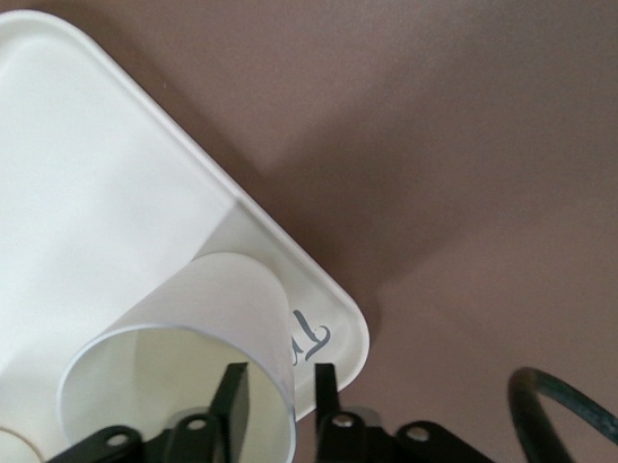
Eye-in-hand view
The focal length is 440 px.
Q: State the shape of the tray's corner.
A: The tray's corner is rounded.
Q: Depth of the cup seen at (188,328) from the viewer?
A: Somewhere near 12.5 cm.
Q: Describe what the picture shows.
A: A black gripper is positioned by a white cup on a white tray with dark lettering, which rests on a brown surface beside a dark curved cable.
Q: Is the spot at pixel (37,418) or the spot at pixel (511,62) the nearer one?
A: The spot at pixel (511,62), it seems.
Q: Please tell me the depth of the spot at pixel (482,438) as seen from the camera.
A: Around 23.9 cm.
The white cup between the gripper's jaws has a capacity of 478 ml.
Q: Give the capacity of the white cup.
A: 478 ml
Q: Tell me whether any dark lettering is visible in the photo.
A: Yes, there is.
